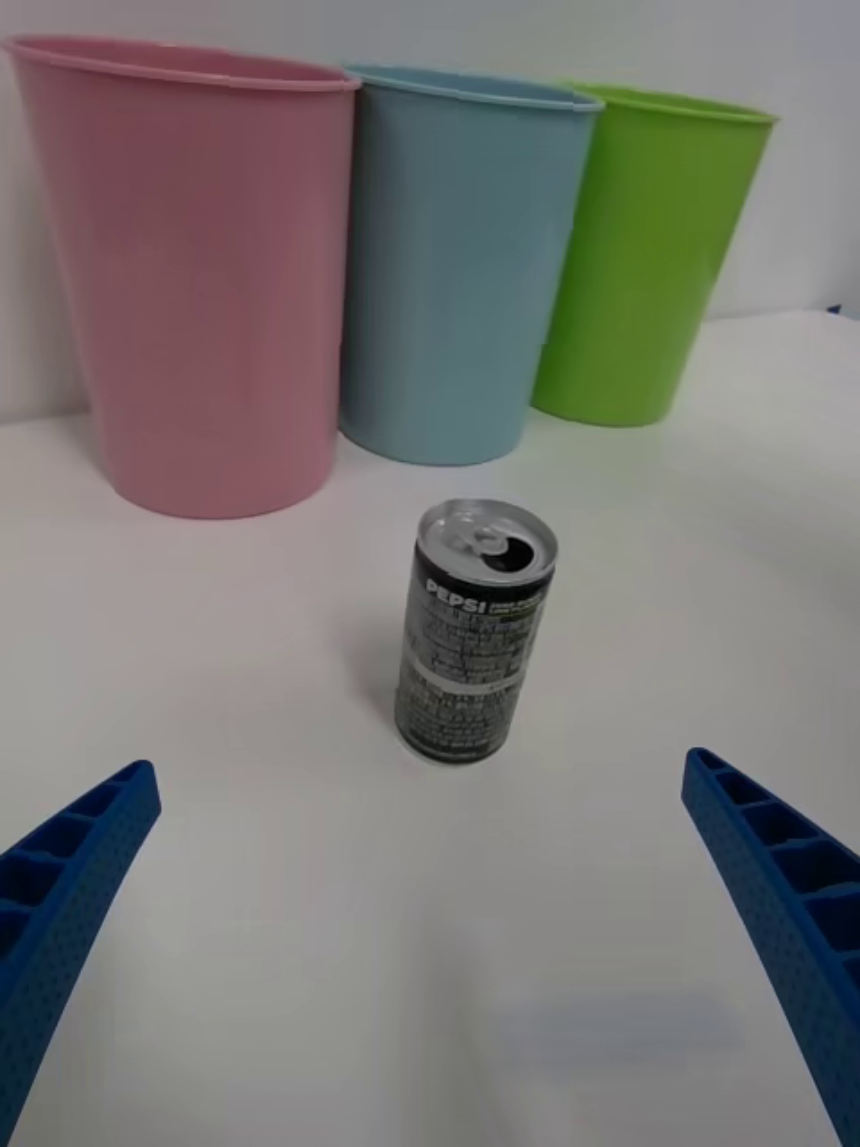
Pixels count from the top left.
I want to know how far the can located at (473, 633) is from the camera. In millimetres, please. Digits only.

252

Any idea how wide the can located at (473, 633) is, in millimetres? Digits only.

51

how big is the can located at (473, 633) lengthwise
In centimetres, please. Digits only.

11.1

